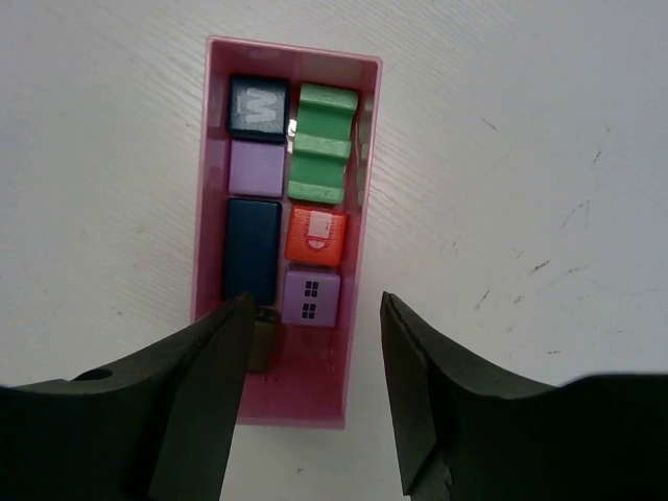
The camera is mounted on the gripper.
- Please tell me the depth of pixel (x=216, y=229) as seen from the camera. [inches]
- 8.2 inches.
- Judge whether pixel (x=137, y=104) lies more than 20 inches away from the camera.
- Nope.
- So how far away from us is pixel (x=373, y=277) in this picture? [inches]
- 10.2 inches.
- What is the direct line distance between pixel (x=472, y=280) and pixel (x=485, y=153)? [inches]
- 3.2 inches.
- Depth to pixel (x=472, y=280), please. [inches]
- 10.4 inches.
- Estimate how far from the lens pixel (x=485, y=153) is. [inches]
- 10.0 inches.
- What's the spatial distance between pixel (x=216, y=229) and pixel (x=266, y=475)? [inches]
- 6.7 inches.
